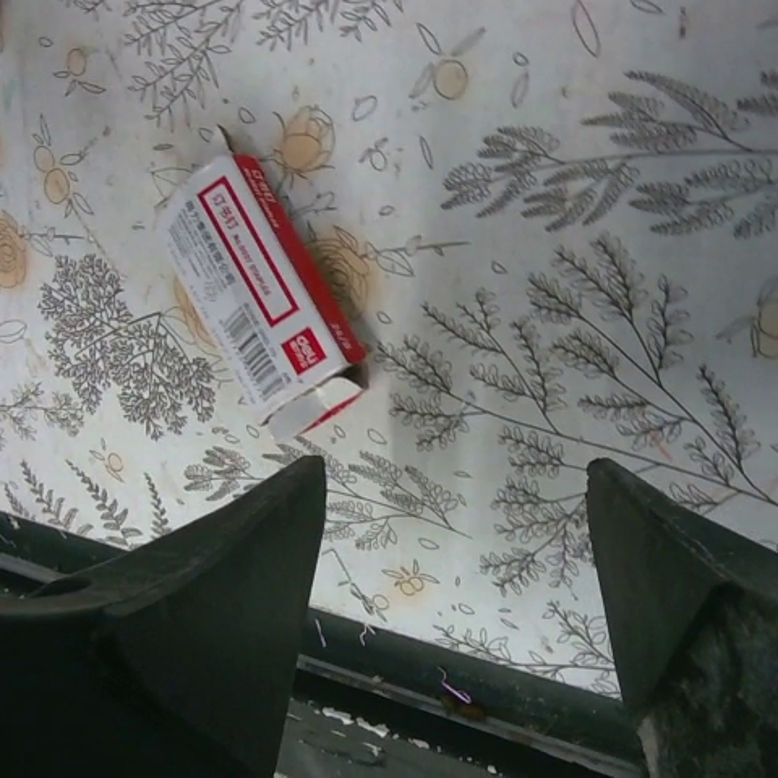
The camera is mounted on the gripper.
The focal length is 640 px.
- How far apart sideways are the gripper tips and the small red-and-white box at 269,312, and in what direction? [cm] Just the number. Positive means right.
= -5.1
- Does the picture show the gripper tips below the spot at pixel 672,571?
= no
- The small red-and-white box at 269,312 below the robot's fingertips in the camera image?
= no
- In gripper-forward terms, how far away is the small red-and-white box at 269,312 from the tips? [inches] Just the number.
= 1.9
